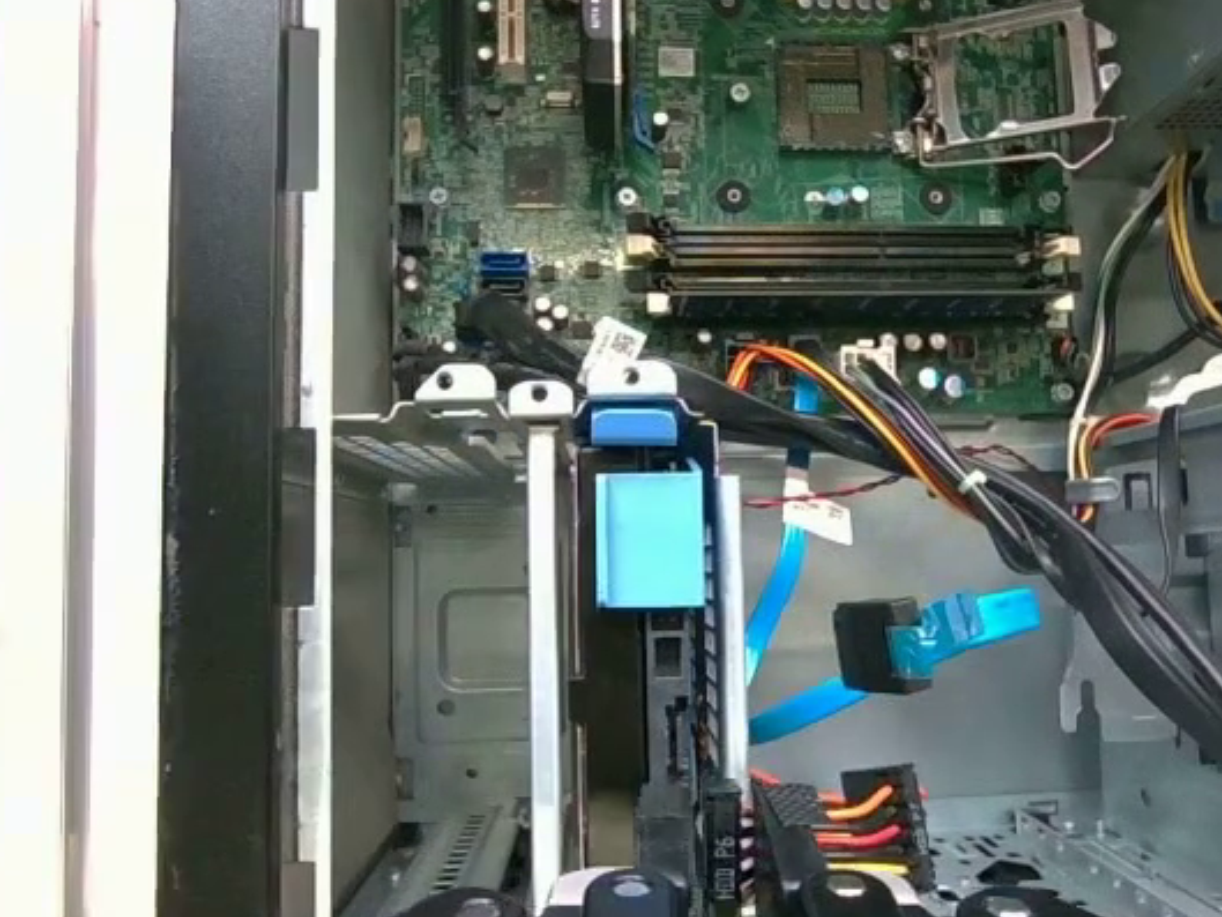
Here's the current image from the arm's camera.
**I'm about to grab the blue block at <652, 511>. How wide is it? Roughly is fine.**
Roughly 2 cm

